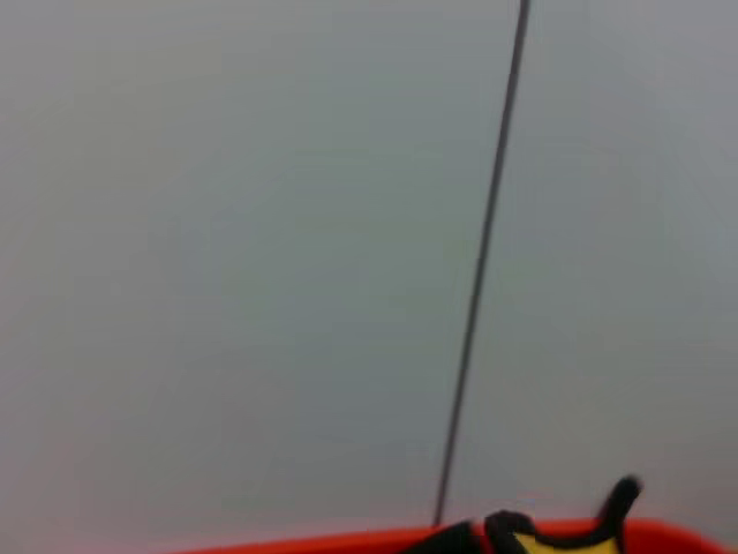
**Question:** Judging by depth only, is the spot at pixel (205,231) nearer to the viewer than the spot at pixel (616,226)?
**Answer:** Yes

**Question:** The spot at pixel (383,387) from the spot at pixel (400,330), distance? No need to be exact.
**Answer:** About 3 centimeters.

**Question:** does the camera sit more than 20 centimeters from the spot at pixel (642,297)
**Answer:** Yes

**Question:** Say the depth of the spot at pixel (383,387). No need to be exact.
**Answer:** About 34 centimeters from the camera.

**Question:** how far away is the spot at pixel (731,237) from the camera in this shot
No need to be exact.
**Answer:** Maybe 38 centimeters.

